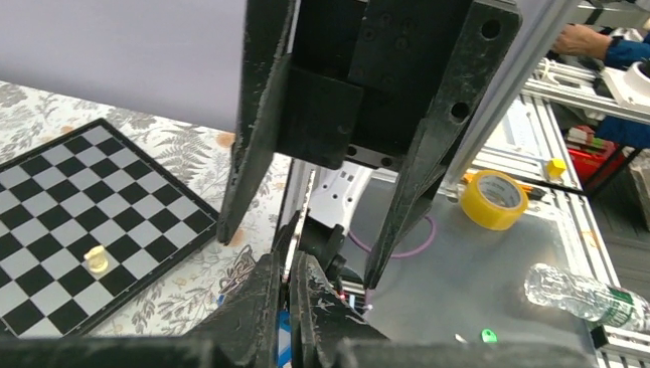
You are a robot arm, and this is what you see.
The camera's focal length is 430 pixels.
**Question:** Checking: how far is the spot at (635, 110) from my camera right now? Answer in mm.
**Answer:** 1137 mm

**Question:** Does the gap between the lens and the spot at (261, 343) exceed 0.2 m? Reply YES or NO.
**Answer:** NO

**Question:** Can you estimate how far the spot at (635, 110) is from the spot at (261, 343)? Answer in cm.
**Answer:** 134.2 cm

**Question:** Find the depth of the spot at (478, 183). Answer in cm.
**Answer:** 79.1 cm

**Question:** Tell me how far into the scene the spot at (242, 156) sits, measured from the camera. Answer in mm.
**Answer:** 176 mm

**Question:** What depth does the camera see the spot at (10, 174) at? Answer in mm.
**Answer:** 620 mm

